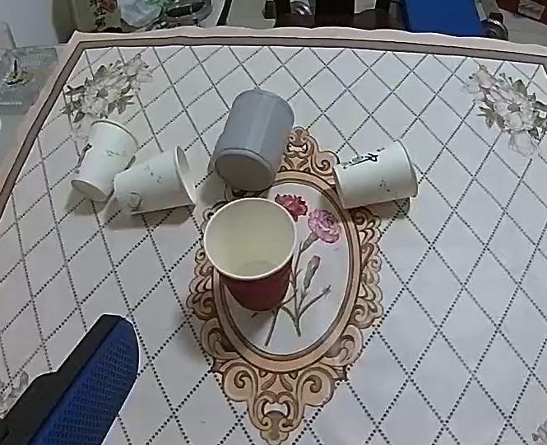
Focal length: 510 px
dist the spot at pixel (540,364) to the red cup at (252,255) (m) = 0.32
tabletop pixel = (433,275)
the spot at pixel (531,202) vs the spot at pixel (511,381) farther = spot at pixel (531,202)
